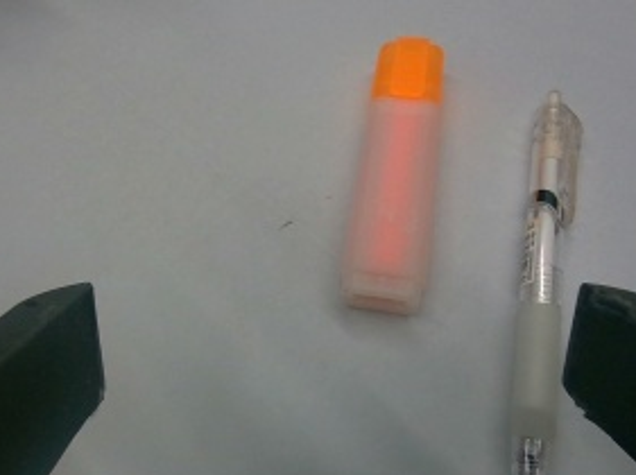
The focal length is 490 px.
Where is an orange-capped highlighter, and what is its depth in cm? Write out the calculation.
Pixel: (390, 220)
Edge pixels: (361, 168), (433, 179)
Apparent size = √((433 − 361)² + (179 − 168)²) = 73 px
Real size ≈ 2.4 cm
Distance from the camera = focal length × real size ÷ apparent size = 490 × 2.4 ÷ 73 = 16.1 cm
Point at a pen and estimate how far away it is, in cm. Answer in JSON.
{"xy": [557, 130], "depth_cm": 17.5}
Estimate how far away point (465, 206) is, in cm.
16.9
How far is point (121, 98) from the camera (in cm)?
21.3
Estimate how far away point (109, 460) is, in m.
0.135
